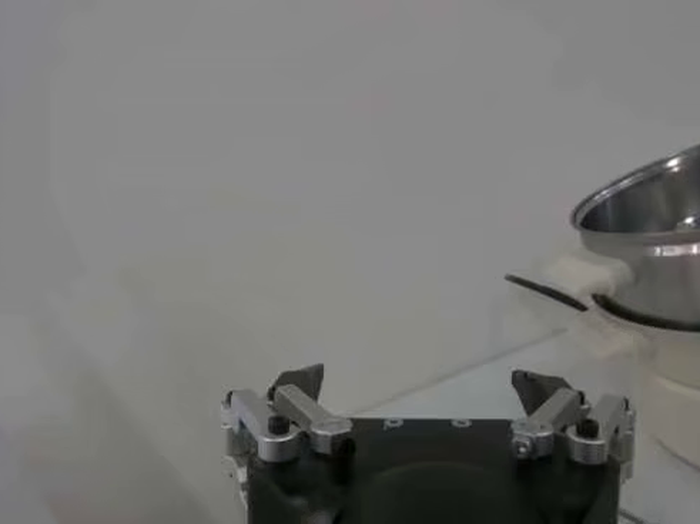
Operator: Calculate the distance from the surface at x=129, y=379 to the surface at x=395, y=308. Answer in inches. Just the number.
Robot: 16.5
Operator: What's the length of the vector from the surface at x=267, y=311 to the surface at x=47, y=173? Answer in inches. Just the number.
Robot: 13.9
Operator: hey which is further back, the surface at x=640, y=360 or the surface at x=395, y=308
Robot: surface at x=395, y=308
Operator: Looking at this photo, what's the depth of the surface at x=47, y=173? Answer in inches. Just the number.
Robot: 26.8
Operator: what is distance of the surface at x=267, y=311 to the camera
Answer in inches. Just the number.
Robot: 27.5
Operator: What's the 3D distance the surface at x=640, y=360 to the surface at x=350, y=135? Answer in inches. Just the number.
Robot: 17.5
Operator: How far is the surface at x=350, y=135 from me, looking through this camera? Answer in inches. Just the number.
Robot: 25.2
